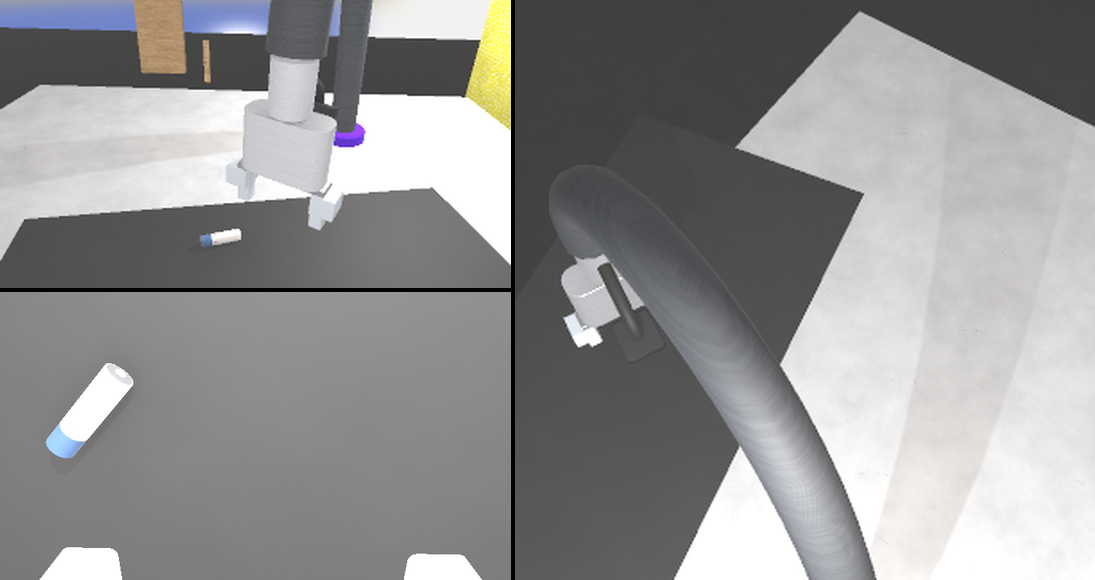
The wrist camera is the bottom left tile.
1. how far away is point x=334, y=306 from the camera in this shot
That's 15.5 centimeters.
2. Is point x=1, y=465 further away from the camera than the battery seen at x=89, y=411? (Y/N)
Y
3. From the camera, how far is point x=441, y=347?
Roughly 15.7 centimeters.
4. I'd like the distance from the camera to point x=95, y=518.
20.0 centimeters, roughly.
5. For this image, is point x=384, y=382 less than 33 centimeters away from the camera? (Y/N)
Y
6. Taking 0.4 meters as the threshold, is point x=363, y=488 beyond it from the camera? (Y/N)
N
